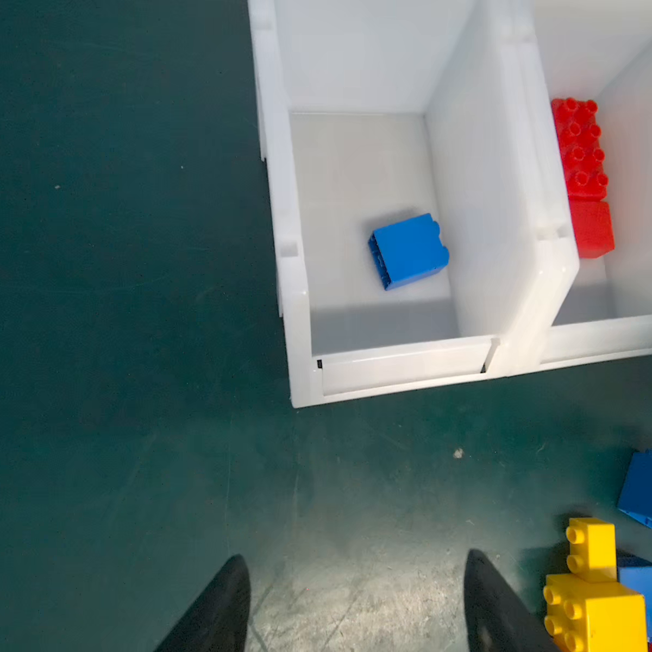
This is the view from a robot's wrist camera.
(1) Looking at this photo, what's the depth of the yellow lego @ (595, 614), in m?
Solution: Approx. 0.198 metres
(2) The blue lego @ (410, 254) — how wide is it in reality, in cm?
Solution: Approx. 4.1 centimetres
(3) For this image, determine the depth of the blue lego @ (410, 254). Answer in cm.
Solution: Approx. 21.6 centimetres
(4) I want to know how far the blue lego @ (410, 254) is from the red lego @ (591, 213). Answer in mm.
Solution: Approx. 131 millimetres
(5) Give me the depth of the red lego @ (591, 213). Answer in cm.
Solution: Approx. 24.2 centimetres
